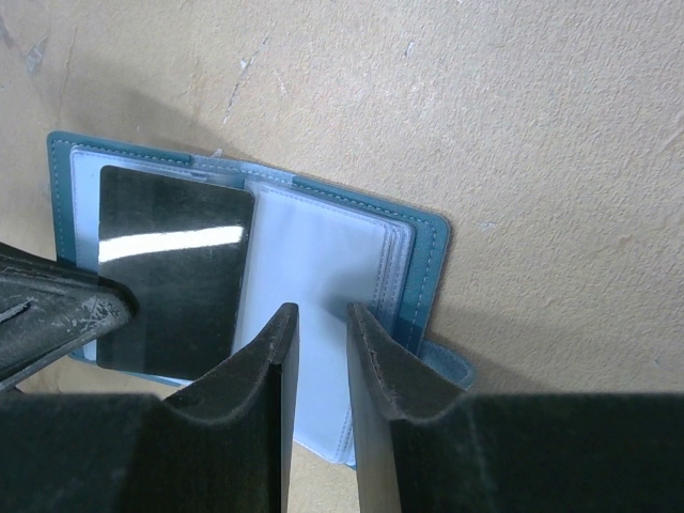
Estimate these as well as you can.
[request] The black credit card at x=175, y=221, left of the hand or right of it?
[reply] left
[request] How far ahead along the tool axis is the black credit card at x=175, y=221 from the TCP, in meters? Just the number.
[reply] 0.04
